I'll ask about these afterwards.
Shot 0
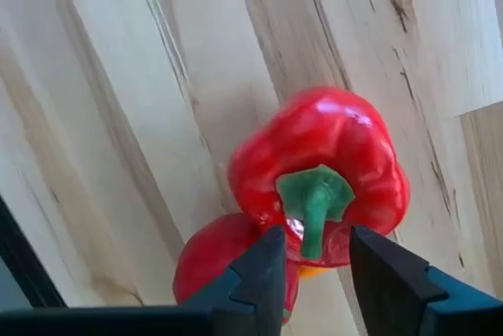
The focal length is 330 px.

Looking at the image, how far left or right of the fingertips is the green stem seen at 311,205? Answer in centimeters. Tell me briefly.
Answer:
Probably 0.4 centimetres to the left.
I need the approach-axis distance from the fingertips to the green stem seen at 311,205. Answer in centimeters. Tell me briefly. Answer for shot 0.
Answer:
Around 1.4 centimetres forward.
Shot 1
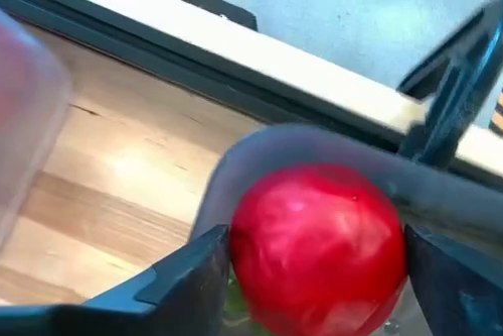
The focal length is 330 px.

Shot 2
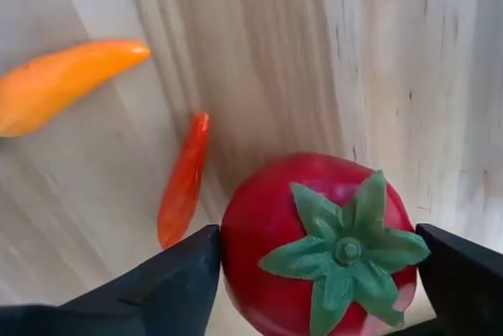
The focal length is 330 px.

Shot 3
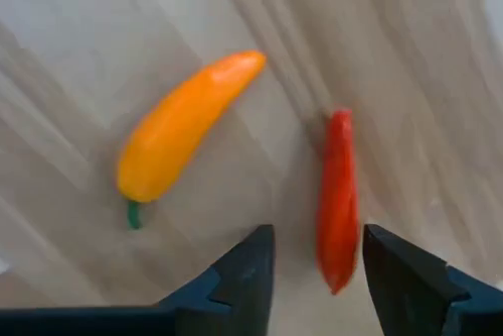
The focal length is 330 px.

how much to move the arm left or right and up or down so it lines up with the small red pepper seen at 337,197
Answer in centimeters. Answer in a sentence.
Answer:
Slide 0.3 centimetres to the right and 1.7 centimetres up.
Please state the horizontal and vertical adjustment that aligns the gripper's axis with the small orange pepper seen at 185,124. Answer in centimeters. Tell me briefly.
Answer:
Approximately 3.9 centimetres to the left and 4.0 centimetres up.
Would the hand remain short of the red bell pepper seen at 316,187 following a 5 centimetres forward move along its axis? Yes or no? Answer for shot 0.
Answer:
no
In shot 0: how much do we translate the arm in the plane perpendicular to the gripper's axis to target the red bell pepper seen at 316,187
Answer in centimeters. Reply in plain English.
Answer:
Needs 0.2 centimetres to the left and 1.1 centimetres up to point at the red bell pepper seen at 316,187.
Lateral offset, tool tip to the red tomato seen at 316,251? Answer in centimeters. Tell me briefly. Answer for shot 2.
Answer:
Maybe 0.4 centimetres to the left.
